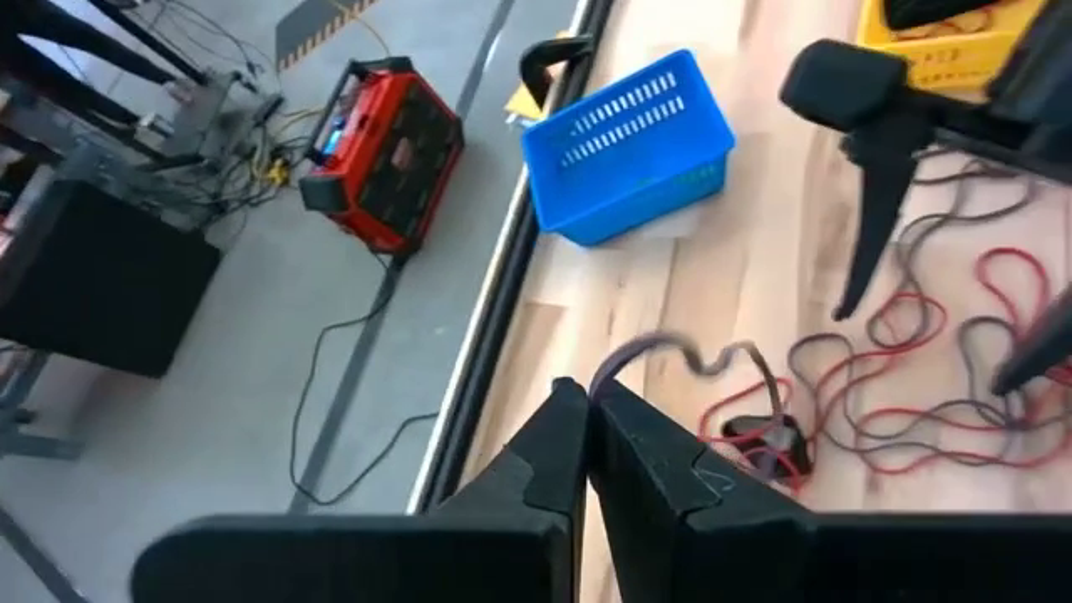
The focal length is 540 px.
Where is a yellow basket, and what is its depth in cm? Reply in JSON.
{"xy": [958, 59], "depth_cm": 34.3}
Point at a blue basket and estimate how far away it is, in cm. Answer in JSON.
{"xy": [627, 153], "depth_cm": 47.5}
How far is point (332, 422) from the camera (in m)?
1.660
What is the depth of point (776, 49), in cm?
45.3
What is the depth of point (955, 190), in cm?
34.6
